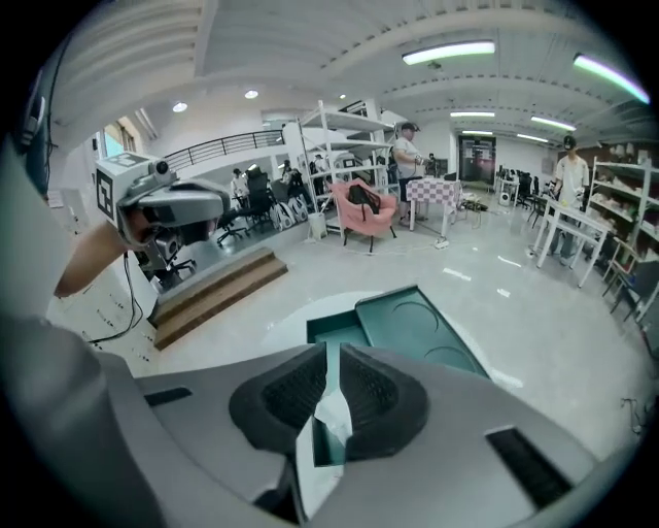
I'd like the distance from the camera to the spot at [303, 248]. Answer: 257.5 cm
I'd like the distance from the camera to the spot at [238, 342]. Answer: 116.9 cm
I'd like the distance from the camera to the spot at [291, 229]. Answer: 260.8 cm
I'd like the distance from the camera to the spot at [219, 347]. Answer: 114.3 cm
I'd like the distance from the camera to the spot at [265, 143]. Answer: 621.6 cm
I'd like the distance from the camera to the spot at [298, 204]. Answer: 277.0 cm
